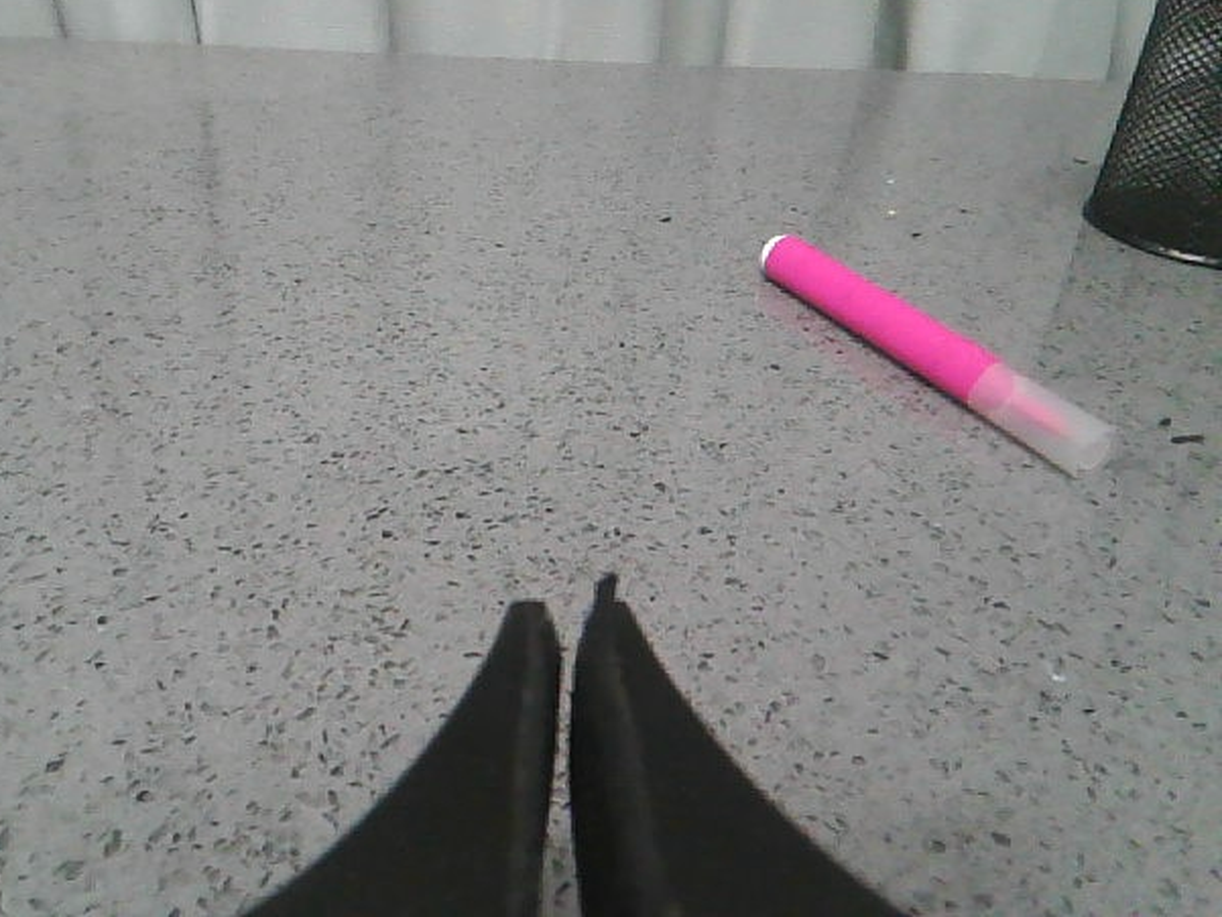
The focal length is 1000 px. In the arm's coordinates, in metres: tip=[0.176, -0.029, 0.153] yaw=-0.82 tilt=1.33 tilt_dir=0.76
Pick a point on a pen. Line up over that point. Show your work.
Pen: pixel (1044, 419)
Going straight down, the gripper lands: below the image
Offset right in the image ≈ 0.125 m
Offset up in the image ≈ 0.136 m
Image right, in the arm's axes = (cos(yaw), sin(yaw)) = (cos(-0.82), sin(-0.82)) = (0.682, -0.731)
Image up, in the arm's axes = (-sin(yaw), cos(yaw)) = (0.731, 0.682)
Move = offset right * image right + offset up * image up = 0.125 * (0.682, -0.731) + 0.136 * (0.731, 0.682) = (0.185, 0.001) m
Target = tip + move = (0.176, -0.029) + (0.185, 0.001) = (0.361, -0.028) m
Distance to move = sqrt(0.185^2 + 0.001^2) = 0.185 m
Lined up already (within 0.02 m)? 0.185 >= 0.02, so no
